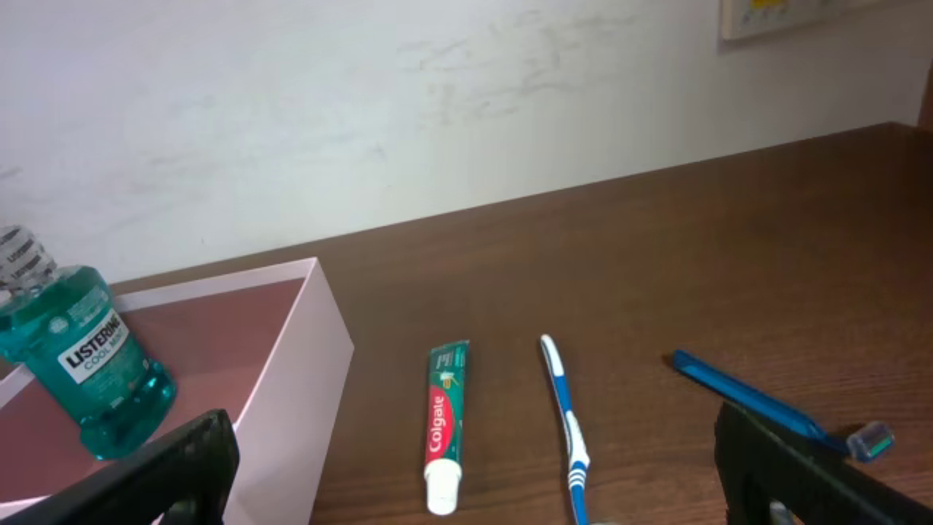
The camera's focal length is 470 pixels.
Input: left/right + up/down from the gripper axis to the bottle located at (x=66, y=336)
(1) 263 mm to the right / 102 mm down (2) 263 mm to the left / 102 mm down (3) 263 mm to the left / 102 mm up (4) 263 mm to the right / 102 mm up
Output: 2
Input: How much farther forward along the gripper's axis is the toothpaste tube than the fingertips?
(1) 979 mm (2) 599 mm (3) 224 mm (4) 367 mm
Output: 3
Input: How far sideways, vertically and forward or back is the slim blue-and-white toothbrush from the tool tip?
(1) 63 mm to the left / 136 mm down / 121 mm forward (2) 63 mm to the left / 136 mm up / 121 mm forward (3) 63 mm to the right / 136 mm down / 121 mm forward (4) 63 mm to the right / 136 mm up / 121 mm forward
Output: 3
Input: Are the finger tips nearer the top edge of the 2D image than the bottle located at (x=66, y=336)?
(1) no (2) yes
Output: 1
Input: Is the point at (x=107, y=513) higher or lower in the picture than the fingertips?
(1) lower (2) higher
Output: 1
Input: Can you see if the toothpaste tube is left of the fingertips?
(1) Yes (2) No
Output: 1
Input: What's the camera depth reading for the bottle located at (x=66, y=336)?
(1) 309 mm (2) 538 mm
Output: 1
